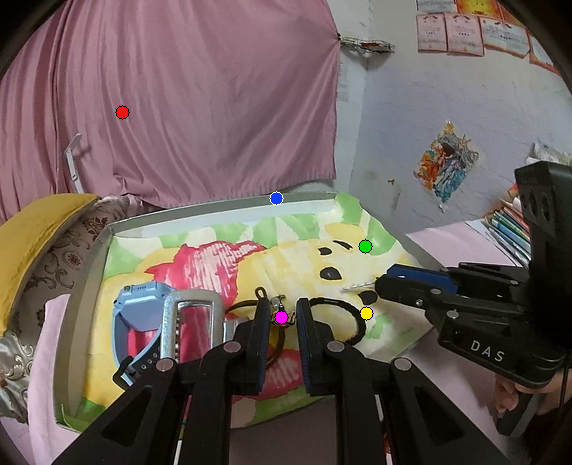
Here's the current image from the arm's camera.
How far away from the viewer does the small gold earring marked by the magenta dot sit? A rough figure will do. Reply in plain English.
From where the picture was taken, the small gold earring marked by the magenta dot is about 17 centimeters away.

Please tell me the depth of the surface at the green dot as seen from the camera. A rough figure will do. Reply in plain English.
The surface at the green dot has a depth from the camera of 27 centimeters.

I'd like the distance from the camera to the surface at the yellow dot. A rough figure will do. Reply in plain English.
The z-distance from the camera to the surface at the yellow dot is 18 centimeters.

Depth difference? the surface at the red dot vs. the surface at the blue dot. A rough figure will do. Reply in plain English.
From the viewpoint, the surface at the red dot is farther than the surface at the blue dot by approximately 41 centimeters.

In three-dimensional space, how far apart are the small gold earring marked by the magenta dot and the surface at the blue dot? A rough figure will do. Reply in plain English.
The Euclidean distance from the small gold earring marked by the magenta dot to the surface at the blue dot measures 19 centimeters.

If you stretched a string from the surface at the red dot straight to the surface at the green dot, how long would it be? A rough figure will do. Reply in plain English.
The distance separating the surface at the red dot and the surface at the green dot is roughly 122 centimeters.

